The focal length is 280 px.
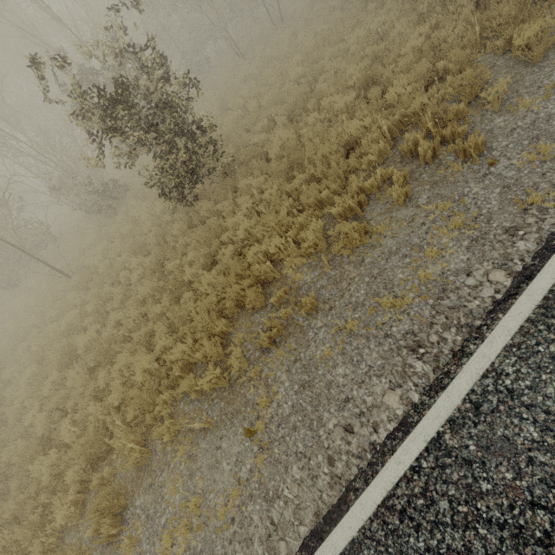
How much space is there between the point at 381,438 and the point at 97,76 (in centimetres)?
1796

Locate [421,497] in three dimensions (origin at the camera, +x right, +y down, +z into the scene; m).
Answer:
(1.36, 2.07, 2.61)

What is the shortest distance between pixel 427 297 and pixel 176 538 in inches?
188

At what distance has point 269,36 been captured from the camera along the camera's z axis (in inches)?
700

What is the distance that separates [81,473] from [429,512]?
6.37 meters

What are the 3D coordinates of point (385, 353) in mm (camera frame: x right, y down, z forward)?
(1429, 1004, 3672)

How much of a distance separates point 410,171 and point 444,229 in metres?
1.71

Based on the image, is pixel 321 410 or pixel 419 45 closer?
pixel 321 410

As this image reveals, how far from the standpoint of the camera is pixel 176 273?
7.80 m

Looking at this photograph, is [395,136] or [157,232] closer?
[395,136]

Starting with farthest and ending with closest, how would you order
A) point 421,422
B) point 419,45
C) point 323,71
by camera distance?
point 323,71
point 419,45
point 421,422

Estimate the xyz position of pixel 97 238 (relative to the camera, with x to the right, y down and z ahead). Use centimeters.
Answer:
(-868, -186, 1338)

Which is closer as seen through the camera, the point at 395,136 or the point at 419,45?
the point at 395,136

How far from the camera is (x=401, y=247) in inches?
174

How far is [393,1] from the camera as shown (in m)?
9.35

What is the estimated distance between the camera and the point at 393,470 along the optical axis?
112 inches

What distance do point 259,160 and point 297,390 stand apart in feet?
23.0

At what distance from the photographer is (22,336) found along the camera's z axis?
37.9 ft

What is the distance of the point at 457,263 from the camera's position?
3.80m

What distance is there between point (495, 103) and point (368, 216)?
9.13 ft

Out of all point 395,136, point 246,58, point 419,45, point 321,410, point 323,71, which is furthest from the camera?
point 246,58

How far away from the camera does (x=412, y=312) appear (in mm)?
3771

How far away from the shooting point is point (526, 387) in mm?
2625
